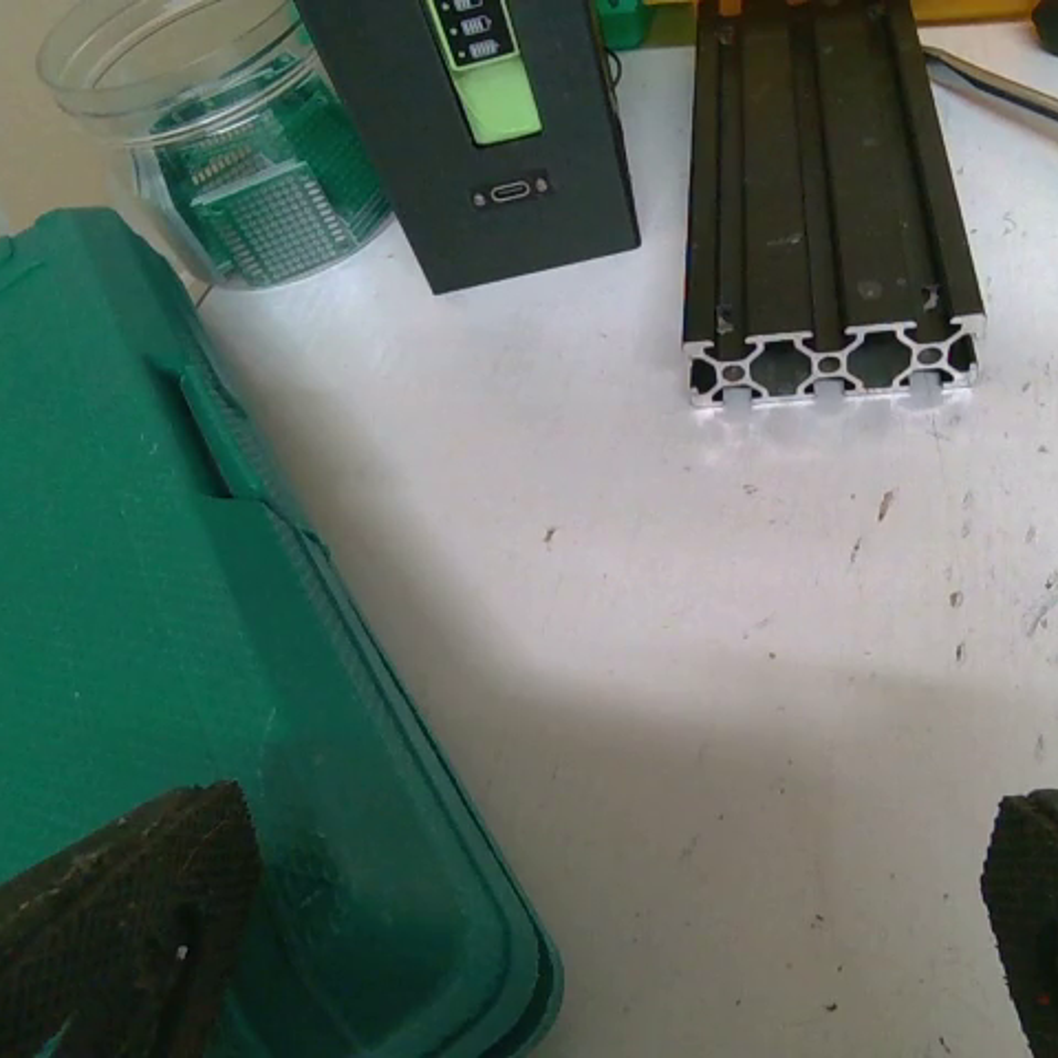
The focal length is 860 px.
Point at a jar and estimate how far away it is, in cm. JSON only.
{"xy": [219, 115], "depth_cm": 21.8}
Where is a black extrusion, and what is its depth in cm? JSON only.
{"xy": [832, 274], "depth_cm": 18.0}
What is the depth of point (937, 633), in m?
0.153
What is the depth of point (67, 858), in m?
0.072
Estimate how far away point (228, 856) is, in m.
0.091
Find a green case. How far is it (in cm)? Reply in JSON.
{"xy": [135, 627], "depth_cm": 13.2}
